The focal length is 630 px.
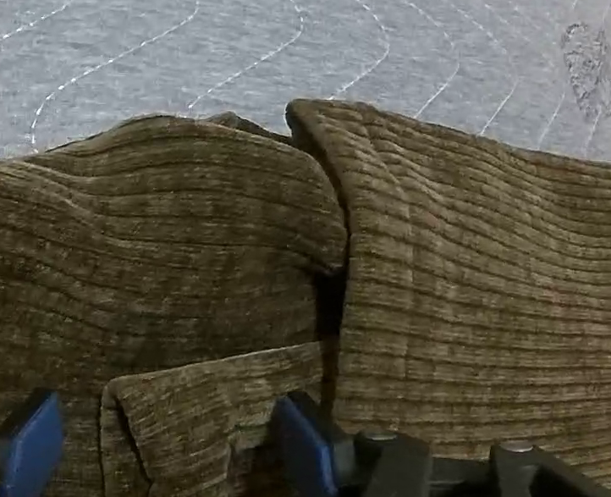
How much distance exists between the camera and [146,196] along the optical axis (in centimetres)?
14.6

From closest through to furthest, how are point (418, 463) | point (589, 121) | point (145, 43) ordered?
point (418, 463) < point (145, 43) < point (589, 121)

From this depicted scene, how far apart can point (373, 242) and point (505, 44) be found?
0.283m

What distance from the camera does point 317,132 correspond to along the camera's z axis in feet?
0.585

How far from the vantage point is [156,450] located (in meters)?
0.139

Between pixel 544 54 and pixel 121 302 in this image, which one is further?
pixel 544 54

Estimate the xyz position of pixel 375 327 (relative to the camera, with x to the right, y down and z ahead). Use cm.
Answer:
(1.9, 2.1, 16.9)

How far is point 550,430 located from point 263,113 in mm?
165

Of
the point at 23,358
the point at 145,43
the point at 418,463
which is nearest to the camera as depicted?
the point at 418,463

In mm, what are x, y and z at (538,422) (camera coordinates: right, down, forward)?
(82, 58, 201)

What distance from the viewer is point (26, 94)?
0.202 meters

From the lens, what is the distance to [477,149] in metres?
0.225

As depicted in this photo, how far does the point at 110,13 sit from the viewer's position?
236 mm

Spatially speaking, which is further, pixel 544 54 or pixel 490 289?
pixel 544 54

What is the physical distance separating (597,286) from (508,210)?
0.060 meters

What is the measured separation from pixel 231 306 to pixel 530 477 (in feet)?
0.296

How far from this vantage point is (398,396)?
0.169 m

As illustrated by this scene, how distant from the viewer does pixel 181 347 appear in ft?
0.493

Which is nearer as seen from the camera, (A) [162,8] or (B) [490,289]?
(B) [490,289]

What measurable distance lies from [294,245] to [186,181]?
3.1cm

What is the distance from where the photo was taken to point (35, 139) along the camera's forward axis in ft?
0.645

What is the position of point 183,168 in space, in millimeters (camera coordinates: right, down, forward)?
(-30, -20, 152)

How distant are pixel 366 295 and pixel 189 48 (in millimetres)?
140
